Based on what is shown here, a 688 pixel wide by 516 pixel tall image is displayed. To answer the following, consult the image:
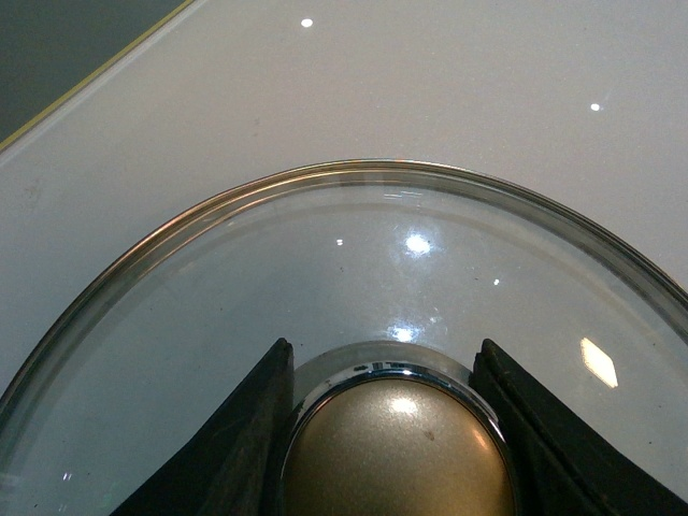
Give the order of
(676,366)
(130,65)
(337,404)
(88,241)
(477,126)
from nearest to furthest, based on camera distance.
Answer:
1. (337,404)
2. (676,366)
3. (88,241)
4. (477,126)
5. (130,65)

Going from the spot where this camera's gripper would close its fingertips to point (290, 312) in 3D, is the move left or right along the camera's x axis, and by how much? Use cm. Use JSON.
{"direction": "left", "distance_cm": 2.8}

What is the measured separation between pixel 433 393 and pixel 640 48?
255 mm

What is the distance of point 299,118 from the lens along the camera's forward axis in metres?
0.211

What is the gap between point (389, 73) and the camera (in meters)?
0.227

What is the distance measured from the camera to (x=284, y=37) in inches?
9.69

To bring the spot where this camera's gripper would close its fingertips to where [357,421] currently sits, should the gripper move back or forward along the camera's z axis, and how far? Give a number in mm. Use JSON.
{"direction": "back", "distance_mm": 27}

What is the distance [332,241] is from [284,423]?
9.7cm

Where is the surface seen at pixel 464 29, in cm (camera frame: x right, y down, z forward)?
(7.0, -13.5, 24.5)

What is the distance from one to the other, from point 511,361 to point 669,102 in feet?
0.663

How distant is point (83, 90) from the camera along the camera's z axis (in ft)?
0.746

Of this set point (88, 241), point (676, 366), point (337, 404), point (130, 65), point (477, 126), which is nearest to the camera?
point (337, 404)

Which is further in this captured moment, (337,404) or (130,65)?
(130,65)

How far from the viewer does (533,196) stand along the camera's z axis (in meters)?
0.168

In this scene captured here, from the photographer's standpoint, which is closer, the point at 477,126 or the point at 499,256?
the point at 499,256

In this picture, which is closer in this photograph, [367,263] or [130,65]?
[367,263]

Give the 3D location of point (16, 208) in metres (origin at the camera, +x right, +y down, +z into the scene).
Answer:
(-0.144, -0.025, 0.188)

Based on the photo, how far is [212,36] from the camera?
0.815 feet

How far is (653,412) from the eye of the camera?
0.135 metres

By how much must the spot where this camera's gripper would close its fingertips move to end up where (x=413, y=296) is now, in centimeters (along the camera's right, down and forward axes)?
(1.7, -1.0, 5.7)

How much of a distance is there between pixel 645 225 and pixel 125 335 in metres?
0.206

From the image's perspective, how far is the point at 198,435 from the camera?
68 millimetres

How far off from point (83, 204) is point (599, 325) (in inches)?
8.36

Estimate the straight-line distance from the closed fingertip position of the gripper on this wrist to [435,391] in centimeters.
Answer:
2.5

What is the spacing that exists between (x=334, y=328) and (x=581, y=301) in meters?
0.089

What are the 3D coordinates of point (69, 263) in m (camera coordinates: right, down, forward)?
(-0.110, 0.000, 0.171)

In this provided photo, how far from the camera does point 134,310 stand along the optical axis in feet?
0.517
